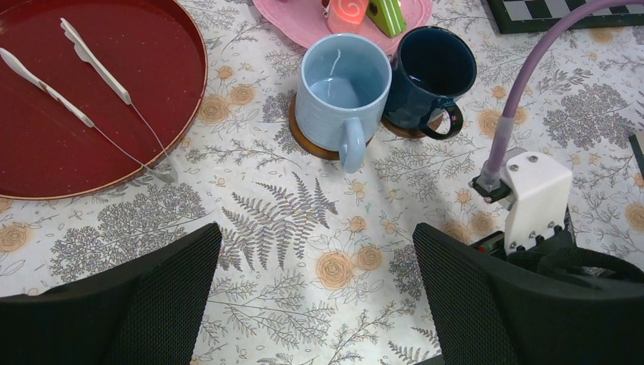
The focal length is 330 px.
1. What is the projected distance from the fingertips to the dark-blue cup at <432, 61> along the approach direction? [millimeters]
The dark-blue cup at <432, 61>: 283 millimeters.
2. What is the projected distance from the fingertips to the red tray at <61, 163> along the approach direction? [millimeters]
The red tray at <61, 163>: 162 millimeters.
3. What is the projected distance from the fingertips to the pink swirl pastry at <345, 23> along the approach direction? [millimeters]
The pink swirl pastry at <345, 23>: 349 millimeters.
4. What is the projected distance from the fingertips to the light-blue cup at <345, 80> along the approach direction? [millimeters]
The light-blue cup at <345, 80>: 276 millimeters.
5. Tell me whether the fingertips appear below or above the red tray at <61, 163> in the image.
In the image, the fingertips are below the red tray at <61, 163>.
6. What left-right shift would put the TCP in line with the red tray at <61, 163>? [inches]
Maybe 11.1 inches to the left.
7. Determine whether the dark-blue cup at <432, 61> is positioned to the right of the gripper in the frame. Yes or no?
Yes.
